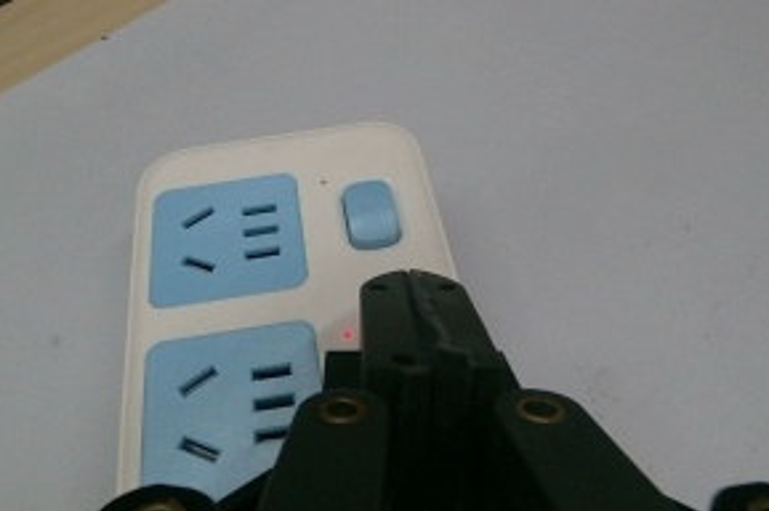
Question: Scanning sideways across the image, starting from which edge, right or left, would the strip turn up sooner?
Answer: left

Question: If a crop box centered on the blue switch button at (371,211) were slid until it was centered on the strip, would it slide right or left?
Answer: left

